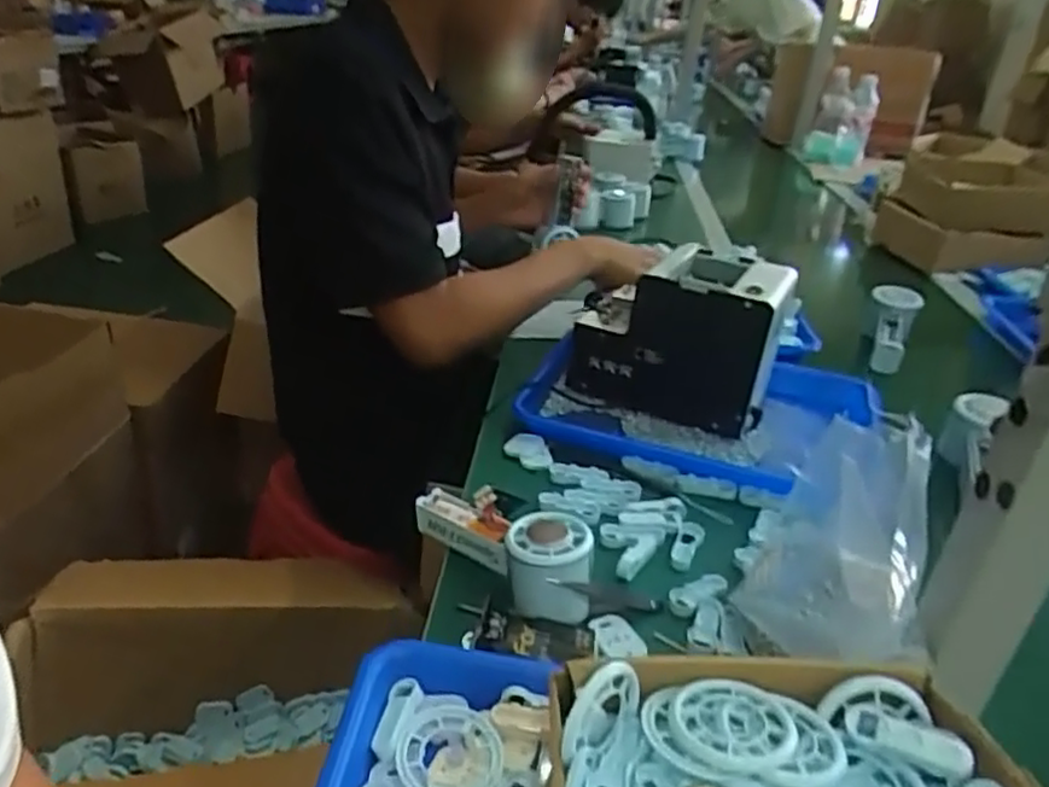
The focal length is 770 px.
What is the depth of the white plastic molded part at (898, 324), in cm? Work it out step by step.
Edges: (893, 284), (891, 375)
Real size ≈ 11.0 cm
Size in the image = √((893 - 891)² + (375 - 284)²) = 91 px
Distance = focal length · real size / size in the image = 770 · 11.0 / 91 = 93.1 cm
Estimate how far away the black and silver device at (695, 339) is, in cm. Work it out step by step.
Edges: (574, 323), (769, 378)
Real size ≈ 20.3 cm
Size in the image = √((769 - 574)² + (378 - 323)²) = 203 px
Distance = focal length · real size / size in the image = 770 · 20.3 / 203 = 77.0 cm
